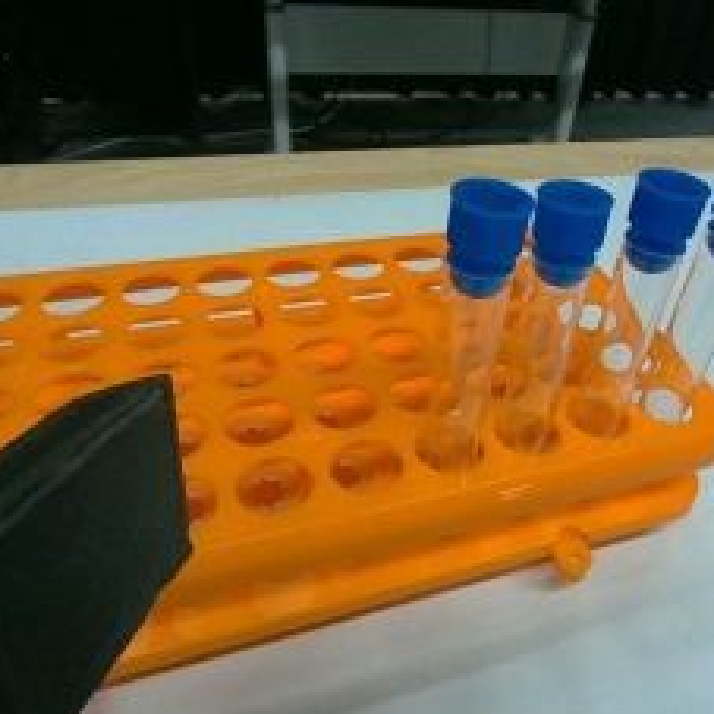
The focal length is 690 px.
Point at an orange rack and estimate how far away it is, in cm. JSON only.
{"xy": [338, 529], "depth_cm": 15.9}
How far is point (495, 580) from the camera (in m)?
0.205
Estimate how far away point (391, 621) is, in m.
0.192
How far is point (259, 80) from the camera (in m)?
2.017
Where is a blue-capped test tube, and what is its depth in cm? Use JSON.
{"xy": [668, 202], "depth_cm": 14.6}
